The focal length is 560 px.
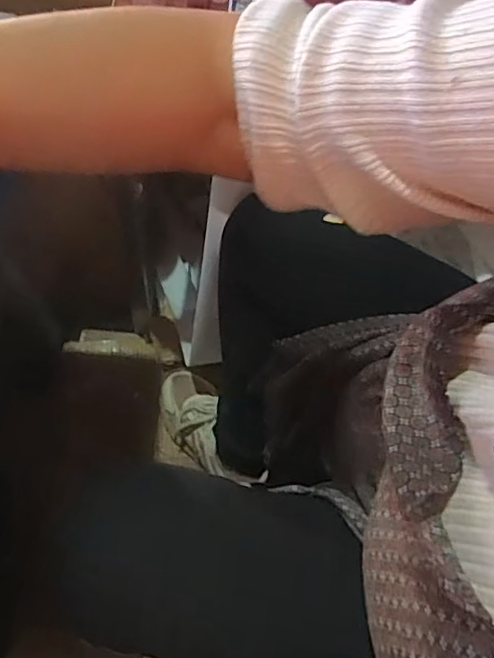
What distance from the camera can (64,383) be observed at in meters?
0.96

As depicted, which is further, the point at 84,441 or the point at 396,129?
the point at 84,441

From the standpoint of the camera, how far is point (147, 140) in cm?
27.7

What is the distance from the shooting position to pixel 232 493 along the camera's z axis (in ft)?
1.67

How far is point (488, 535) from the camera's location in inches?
11.15

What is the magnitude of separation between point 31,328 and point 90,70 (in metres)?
0.77

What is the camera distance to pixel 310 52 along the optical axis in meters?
0.24

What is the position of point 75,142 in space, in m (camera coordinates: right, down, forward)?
(-0.090, -0.098, 0.270)

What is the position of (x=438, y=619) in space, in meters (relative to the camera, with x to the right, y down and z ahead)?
(0.085, 0.128, 0.292)

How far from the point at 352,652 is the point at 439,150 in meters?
0.38

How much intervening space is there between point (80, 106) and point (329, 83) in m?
0.12

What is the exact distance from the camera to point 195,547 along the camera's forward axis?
496 millimetres

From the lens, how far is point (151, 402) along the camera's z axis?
40.08 inches

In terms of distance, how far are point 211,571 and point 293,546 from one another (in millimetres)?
70

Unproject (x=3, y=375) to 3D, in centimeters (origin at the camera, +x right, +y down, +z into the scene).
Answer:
(-40.4, 6.9, 90.5)

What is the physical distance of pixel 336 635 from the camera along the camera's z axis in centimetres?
46.6

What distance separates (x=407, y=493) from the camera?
11.60 inches

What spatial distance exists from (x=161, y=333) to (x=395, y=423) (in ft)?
2.36

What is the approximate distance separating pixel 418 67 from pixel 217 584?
420 mm
